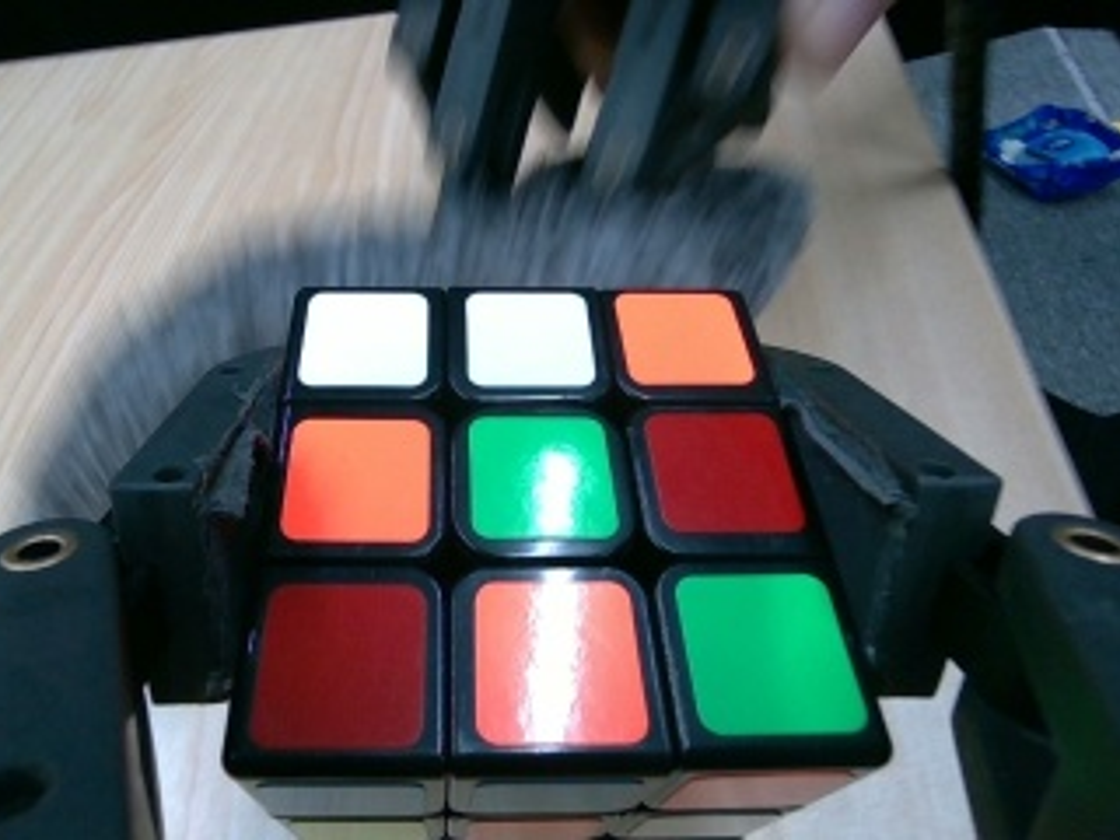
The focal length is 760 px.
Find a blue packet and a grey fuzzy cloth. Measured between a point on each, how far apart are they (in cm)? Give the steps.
Blue packet: at (1065, 155), depth ≈ 111.7 cm
Grey fuzzy cloth: at (708, 236), depth ≈ 13.5 cm
Gap across the image ≈ 91.5 cm
Depth gap = 111.7 - 13.5 = 98.2 cm
Total distance = sqrt(gap across the image^2 + depth gap^2) = sqrt(91.5^2 + 98.2^2) = 134.2 cm
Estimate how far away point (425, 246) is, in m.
0.141
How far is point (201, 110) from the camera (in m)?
0.400
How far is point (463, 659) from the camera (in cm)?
7.3
